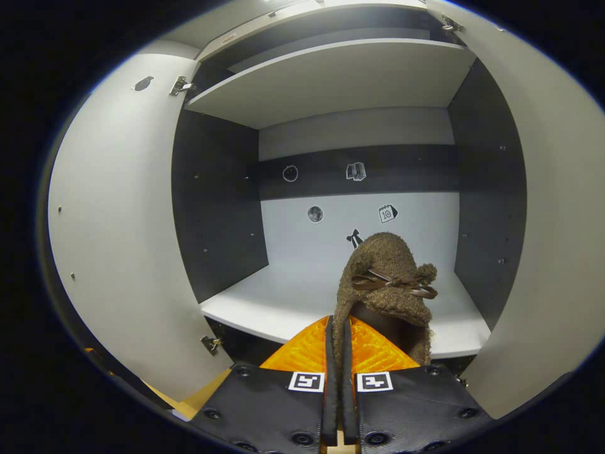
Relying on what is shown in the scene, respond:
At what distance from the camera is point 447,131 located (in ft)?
1.029

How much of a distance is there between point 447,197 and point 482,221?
0.485 feet

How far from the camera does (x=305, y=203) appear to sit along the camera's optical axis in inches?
20.14

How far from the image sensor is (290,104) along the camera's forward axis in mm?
379

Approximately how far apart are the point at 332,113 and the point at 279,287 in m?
0.490

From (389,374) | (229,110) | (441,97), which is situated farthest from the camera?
(229,110)

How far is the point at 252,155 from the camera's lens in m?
0.526

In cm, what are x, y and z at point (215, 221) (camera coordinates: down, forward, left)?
(-1.5, 41.6, 19.3)

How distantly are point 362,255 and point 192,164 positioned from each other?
1.222ft

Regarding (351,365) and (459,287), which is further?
(459,287)

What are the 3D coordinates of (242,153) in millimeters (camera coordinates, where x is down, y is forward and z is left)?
(-217, 489, 165)

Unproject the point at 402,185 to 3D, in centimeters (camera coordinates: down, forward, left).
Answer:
(-10.7, 39.5, -21.5)

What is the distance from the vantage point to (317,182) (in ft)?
1.593

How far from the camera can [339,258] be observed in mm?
499

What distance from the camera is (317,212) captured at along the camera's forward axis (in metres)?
0.501

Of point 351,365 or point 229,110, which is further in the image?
point 229,110

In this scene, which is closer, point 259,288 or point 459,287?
point 459,287

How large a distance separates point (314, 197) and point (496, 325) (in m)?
0.468

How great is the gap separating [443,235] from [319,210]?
0.307 m

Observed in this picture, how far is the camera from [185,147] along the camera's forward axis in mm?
324

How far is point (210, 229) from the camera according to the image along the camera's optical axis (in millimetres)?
401

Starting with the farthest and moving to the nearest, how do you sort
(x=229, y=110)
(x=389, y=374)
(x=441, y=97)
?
(x=229, y=110) → (x=441, y=97) → (x=389, y=374)

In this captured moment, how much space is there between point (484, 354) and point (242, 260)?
52.4cm
